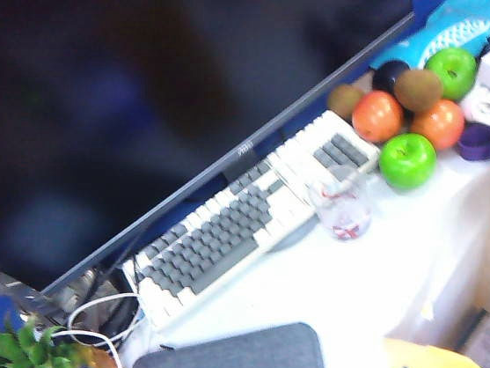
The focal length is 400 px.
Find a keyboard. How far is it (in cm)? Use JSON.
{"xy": [183, 268], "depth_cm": 61.8}
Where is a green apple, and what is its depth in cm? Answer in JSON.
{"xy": [408, 156], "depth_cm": 57.3}
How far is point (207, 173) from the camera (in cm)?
52.3
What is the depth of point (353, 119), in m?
0.634
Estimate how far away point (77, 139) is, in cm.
40.9
